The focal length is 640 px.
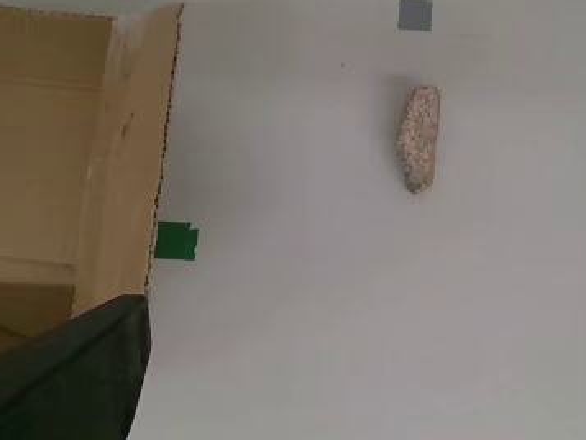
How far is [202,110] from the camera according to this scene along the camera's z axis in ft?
1.504

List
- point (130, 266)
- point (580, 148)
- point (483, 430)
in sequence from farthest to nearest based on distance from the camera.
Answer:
point (580, 148) > point (483, 430) > point (130, 266)

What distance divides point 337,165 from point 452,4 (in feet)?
0.499

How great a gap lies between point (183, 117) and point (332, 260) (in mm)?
147

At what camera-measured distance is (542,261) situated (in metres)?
0.431

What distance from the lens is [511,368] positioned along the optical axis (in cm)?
41.8

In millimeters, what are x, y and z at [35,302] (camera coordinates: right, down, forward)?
(-167, 54, 425)

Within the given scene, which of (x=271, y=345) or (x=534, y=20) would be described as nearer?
(x=271, y=345)

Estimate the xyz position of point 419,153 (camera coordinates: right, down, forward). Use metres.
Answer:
(0.084, -0.044, 0.421)

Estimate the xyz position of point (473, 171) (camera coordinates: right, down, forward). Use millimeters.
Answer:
(128, -34, 444)

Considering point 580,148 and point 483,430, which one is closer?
point 483,430

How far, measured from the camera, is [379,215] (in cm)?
44.0

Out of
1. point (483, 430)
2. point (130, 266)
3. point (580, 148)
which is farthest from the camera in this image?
point (580, 148)

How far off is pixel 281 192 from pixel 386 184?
0.073 m

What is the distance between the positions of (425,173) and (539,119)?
0.100 meters

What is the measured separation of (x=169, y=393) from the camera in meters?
0.420

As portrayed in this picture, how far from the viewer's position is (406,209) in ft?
1.444

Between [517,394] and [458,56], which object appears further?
[458,56]

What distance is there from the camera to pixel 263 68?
1.519 ft

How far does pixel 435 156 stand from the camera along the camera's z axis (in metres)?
0.435

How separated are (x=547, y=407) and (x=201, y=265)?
0.815 feet

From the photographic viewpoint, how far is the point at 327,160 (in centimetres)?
44.8

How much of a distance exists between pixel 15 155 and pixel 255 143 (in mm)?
164
